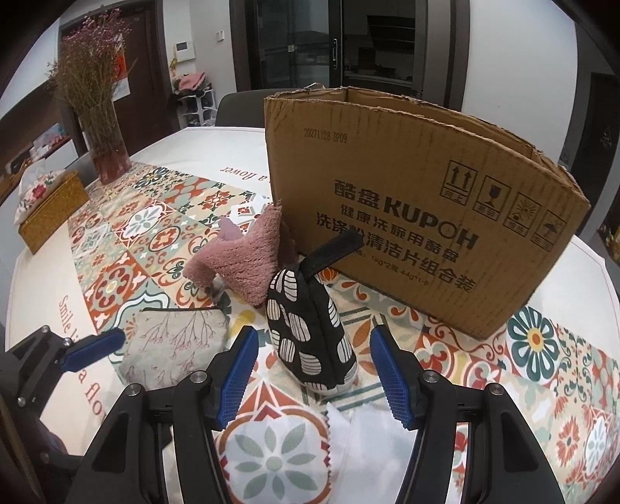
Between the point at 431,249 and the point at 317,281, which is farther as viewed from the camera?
the point at 431,249

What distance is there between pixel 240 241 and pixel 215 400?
12.7 cm

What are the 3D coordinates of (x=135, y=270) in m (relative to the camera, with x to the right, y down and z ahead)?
(-0.225, 0.004, 0.241)

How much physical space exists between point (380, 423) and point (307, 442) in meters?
0.051

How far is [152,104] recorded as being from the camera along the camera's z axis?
4.254 feet

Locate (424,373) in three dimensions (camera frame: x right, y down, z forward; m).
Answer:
(0.041, 0.040, 0.077)

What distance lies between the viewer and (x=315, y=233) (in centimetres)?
20.6

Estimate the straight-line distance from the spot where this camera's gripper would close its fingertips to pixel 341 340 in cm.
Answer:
1.6

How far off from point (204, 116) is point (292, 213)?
6.653 feet

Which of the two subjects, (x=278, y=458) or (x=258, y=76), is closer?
(x=278, y=458)

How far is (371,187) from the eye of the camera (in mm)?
143

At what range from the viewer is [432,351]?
6.73 inches

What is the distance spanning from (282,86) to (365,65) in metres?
2.203

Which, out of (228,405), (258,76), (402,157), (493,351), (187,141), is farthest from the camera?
(258,76)

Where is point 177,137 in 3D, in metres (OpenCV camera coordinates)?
(-0.491, -0.466, 0.666)

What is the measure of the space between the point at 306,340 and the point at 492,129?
0.259 metres

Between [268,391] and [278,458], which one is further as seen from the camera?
[268,391]

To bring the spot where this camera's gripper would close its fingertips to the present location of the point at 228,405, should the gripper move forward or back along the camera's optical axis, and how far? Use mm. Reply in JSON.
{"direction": "back", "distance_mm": 60}

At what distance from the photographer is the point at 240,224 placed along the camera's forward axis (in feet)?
0.942

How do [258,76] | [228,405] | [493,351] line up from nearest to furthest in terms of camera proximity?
[228,405]
[493,351]
[258,76]

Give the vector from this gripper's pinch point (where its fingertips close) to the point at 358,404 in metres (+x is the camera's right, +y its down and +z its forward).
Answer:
(0.031, 0.061, 0.019)

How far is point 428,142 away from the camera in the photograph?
102mm

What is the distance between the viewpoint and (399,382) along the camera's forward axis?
77 millimetres

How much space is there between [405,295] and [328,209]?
9.6cm

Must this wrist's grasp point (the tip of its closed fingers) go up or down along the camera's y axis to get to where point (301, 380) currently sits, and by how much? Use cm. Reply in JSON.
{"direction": "down", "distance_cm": 3.9}

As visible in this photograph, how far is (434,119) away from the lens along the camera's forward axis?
0.192 metres

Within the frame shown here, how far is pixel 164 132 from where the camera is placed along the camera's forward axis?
1.537 meters
